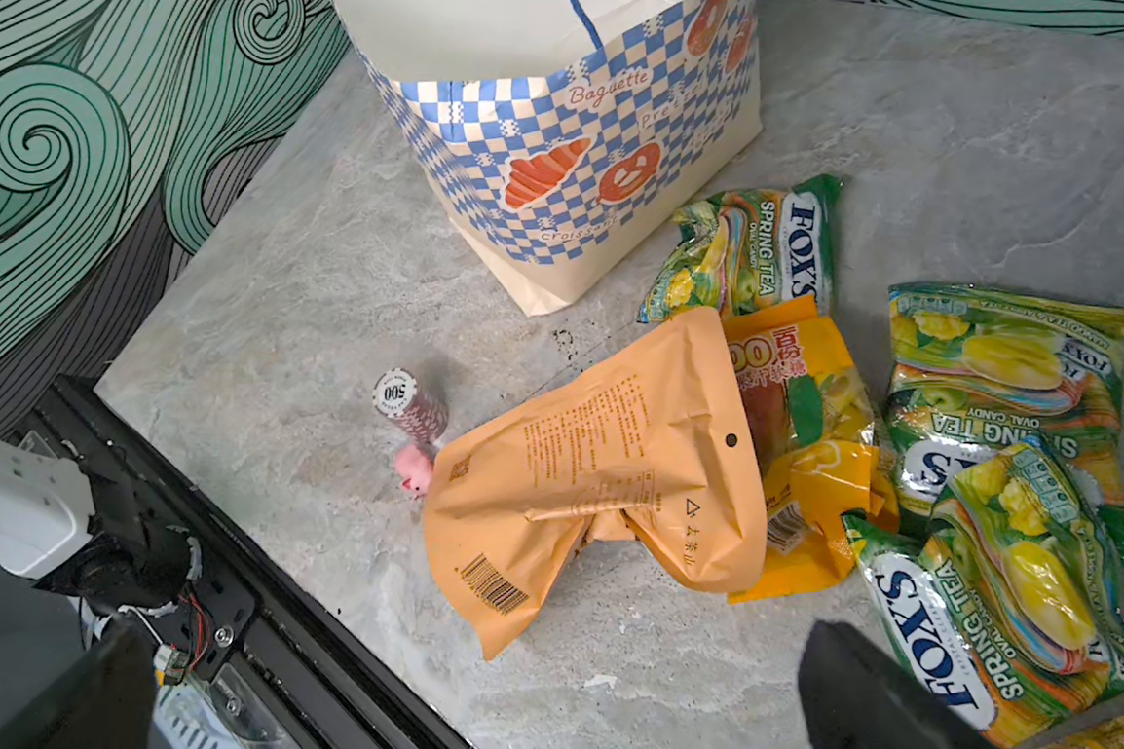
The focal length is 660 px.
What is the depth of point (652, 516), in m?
0.385
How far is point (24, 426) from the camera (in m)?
0.766
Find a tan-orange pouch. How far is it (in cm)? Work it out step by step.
Pixel: (633, 446)
Endpoints: (424, 529), (750, 440)
Size in pixels = √((750 − 424)² + (529 − 440)²) = 338 px
Real size ≈ 23.3 cm
Distance = focal length × real size / size in pixels = 660 × 23.3 / 338 = 45.5 cm
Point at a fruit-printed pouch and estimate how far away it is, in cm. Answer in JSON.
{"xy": [1029, 632], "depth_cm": 36.4}
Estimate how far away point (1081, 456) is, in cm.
39.7
